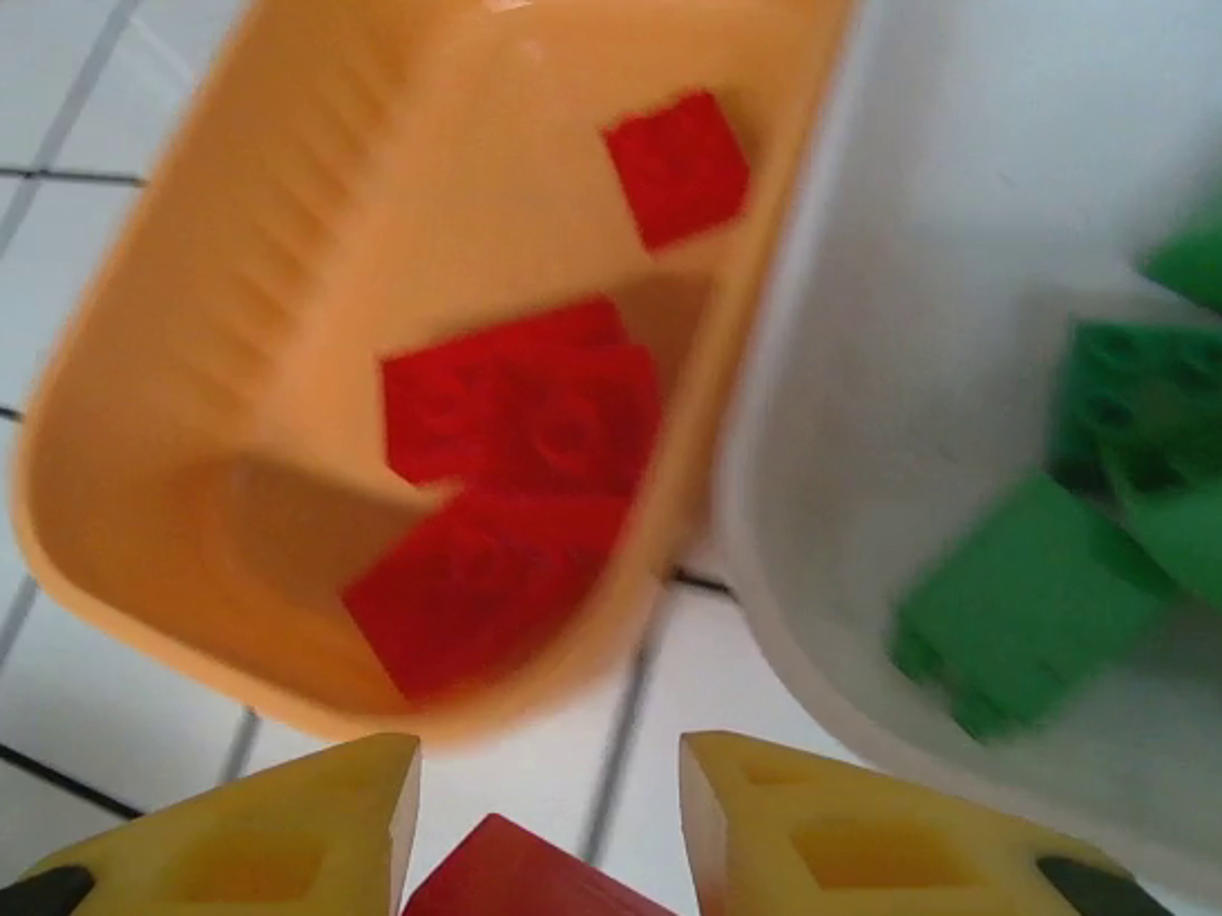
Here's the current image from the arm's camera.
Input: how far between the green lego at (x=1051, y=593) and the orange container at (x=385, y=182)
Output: about 223 mm
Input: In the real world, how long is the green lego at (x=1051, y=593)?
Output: about 43 mm
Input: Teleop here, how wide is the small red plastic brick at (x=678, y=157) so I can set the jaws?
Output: about 31 mm
